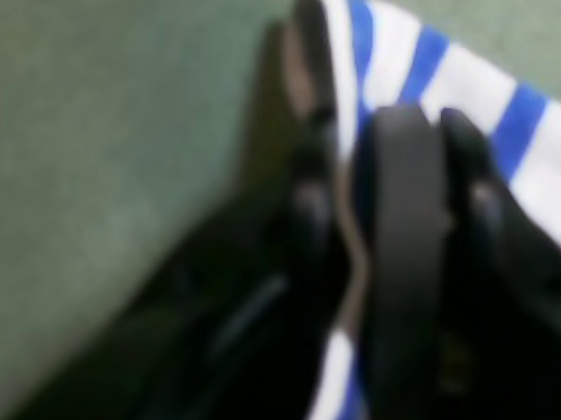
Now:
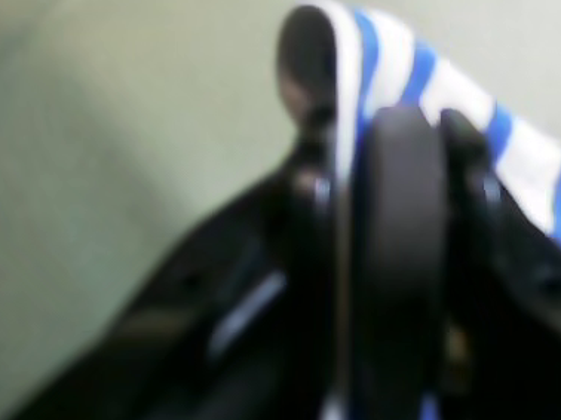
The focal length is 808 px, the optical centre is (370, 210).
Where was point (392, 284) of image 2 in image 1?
moved
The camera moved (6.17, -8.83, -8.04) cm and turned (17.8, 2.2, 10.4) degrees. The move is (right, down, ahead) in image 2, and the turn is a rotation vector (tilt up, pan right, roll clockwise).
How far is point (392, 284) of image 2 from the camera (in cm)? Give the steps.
Same point in image 1: it moved, so can't triangulate
Depth by eye ≈ 10.0 cm
